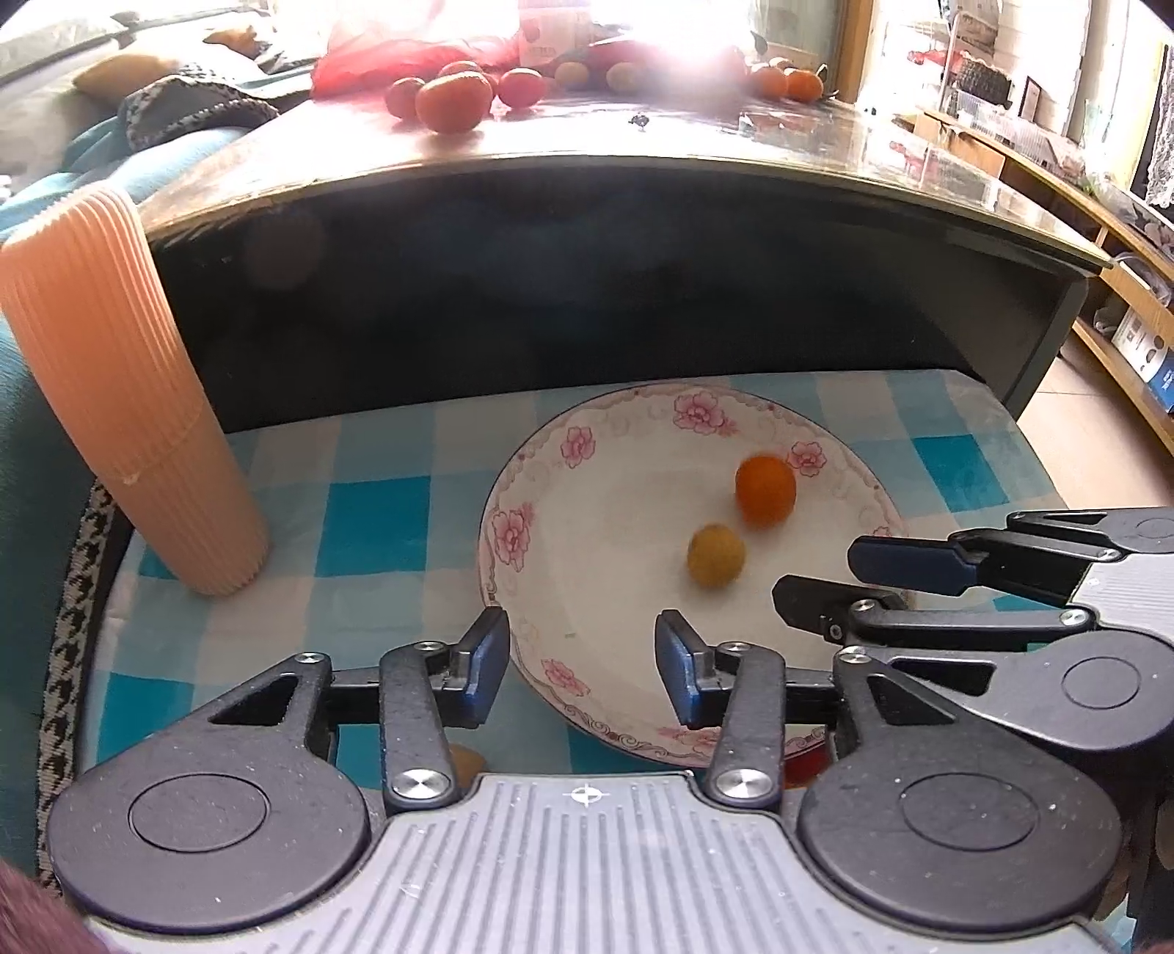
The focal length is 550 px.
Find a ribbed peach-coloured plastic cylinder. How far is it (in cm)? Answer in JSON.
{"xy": [132, 352], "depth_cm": 13.0}
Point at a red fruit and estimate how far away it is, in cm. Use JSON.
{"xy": [519, 87], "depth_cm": 26.0}
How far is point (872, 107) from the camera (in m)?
1.53
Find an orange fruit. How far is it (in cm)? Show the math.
Pixel: (764, 481)
Edges: (766, 454), (766, 526)
Size in the image = 526 - 454 = 72 px
True size ≈ 3.3 cm
Distance = focal length × true size / size in the image = 550 × 3.3 / 72 = 25.2 cm
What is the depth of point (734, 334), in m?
0.29
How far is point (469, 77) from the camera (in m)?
0.20
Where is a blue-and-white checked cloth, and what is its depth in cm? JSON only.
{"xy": [373, 501], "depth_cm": 26.4}
